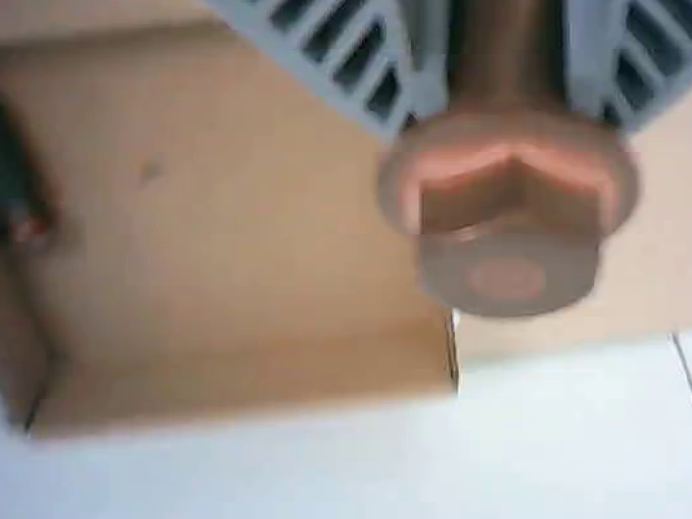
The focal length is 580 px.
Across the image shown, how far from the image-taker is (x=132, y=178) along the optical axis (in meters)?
0.356

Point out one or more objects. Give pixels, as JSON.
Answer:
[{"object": "bolt", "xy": [509, 213]}, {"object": "cardboard box", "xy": [201, 380]}]

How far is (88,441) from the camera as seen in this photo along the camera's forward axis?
369 mm

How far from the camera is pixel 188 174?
355 millimetres

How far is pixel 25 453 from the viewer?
0.366m

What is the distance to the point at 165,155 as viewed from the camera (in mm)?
350

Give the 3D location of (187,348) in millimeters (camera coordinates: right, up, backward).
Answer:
(-109, -61, -403)

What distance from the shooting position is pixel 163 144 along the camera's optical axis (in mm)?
348

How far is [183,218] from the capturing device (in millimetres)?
367

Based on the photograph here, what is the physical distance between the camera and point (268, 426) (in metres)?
0.376
